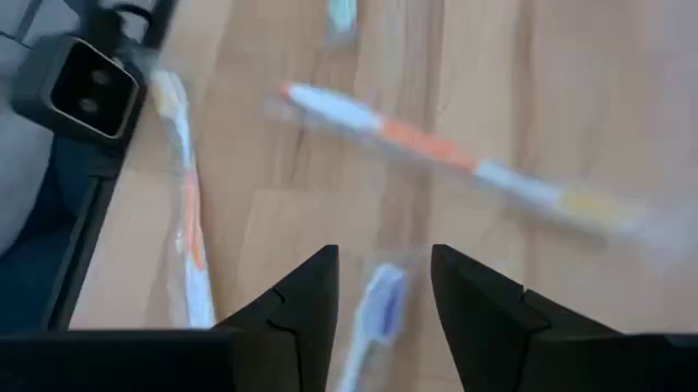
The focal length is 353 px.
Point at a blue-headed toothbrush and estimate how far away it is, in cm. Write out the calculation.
Pixel: (377, 316)
Endpoints: (353, 324), (396, 335)
Apparent span = sqrt((396 - 353)^2 + (335 - 324)^2) = 44 px
Actual span ≈ 2.0 cm
Depth = focal length * actual span / apparent span = 353 * 2.0 / 44 = 16.0 cm
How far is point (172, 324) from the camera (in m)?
0.178
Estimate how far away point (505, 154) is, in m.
0.172
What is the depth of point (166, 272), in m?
0.188
